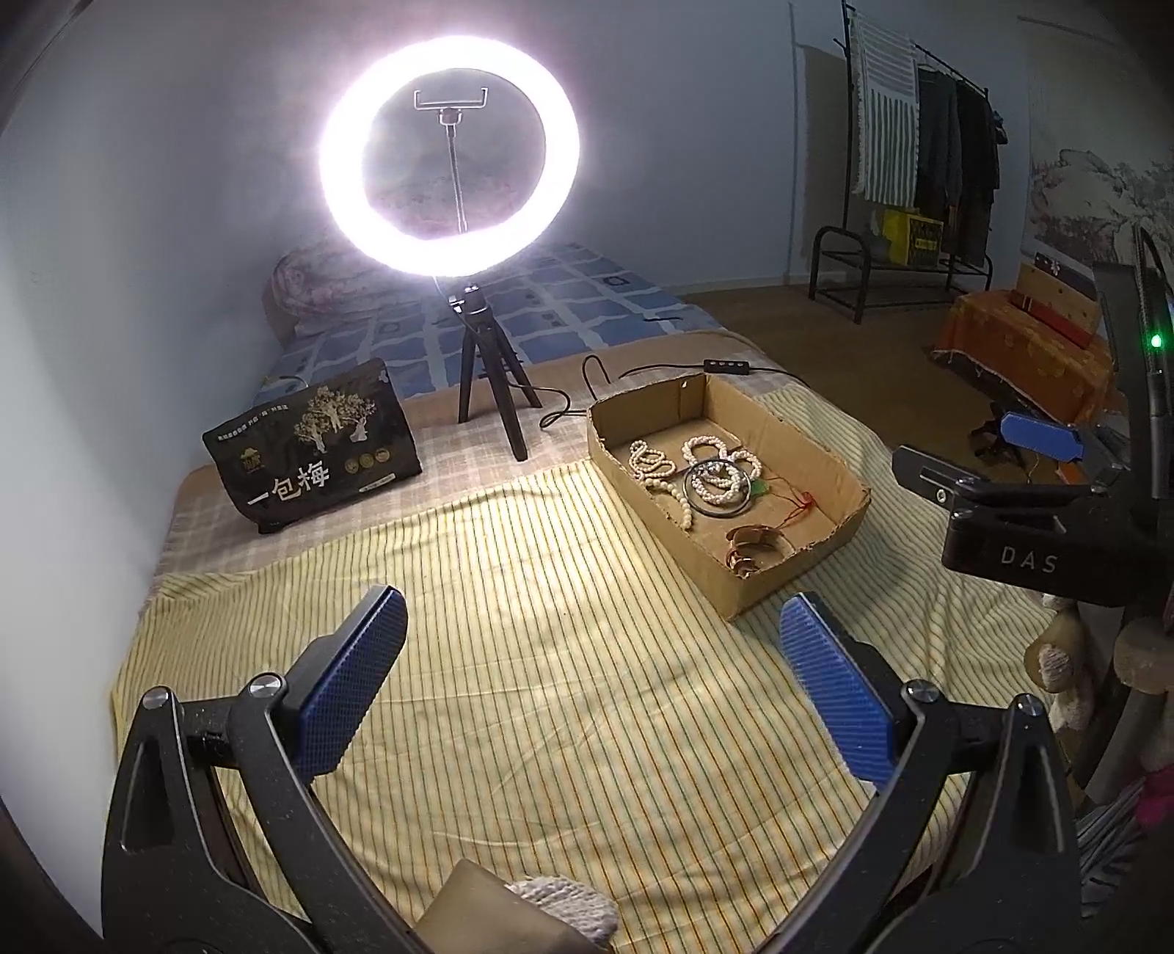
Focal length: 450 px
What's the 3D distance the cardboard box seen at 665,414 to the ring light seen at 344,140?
Approximately 46.1 centimetres
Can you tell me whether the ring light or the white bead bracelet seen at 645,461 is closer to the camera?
The ring light
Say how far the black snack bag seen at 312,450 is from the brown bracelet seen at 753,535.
Approximately 46.5 centimetres
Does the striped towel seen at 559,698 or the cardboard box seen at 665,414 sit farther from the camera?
The cardboard box
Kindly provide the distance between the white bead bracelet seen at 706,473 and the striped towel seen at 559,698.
Approximately 26.7 centimetres
